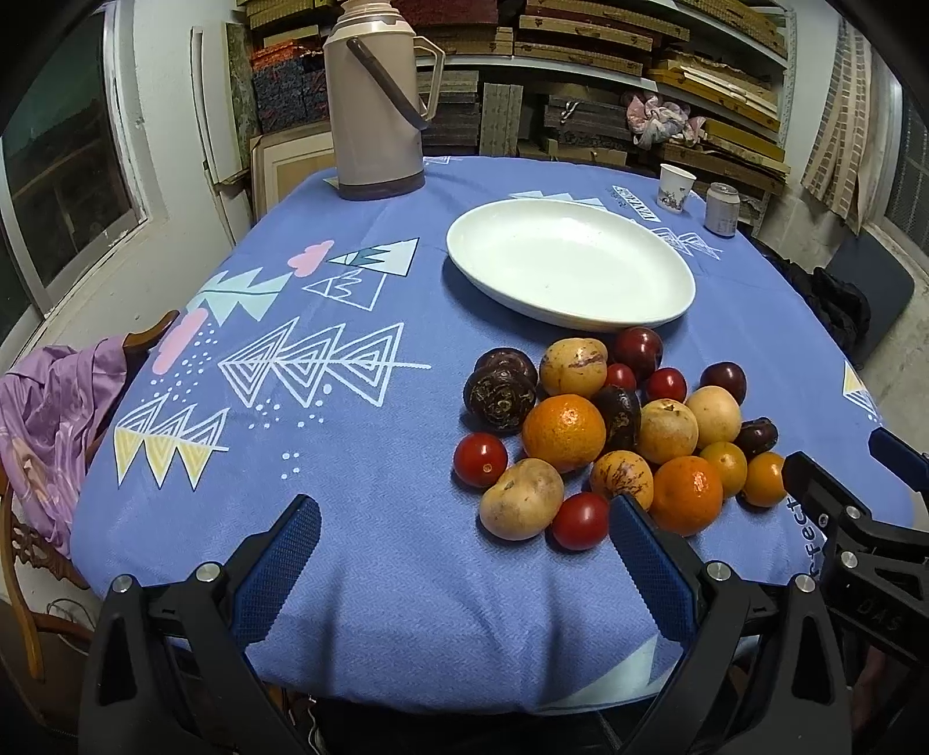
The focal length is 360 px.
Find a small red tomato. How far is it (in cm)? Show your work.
Pixel: (479, 462)
Opposite edges: (463, 481), (496, 437)
Span in the image = √((496 − 463)² + (481 − 437)²) = 55 px
Actual span ≈ 3.1 cm
Depth = focal length × actual span / span in the image = 360 × 3.1 / 55 = 20.3 cm
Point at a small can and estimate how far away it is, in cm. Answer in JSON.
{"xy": [724, 202], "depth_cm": 43.1}
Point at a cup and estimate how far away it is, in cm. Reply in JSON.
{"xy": [675, 184], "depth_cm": 48.7}
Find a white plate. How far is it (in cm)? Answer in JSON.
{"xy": [562, 263], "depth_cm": 35.4}
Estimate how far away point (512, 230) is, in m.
0.39
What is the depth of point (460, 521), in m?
0.19
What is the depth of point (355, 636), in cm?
14.4
